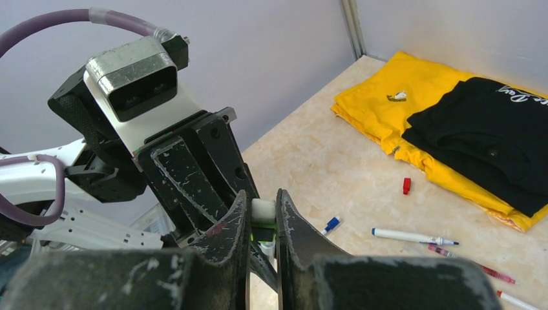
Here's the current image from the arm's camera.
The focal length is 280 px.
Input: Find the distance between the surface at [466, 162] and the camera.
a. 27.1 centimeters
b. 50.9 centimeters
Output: b
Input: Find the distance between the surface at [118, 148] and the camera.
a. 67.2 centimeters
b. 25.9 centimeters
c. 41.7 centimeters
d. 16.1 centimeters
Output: b
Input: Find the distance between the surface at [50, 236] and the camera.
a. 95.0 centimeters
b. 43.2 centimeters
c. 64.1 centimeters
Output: b
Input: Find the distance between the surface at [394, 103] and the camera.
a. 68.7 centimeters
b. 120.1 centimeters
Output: a
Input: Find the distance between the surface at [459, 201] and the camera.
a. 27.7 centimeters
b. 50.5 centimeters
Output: b
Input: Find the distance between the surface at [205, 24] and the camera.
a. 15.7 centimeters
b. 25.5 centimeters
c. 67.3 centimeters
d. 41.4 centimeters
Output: c
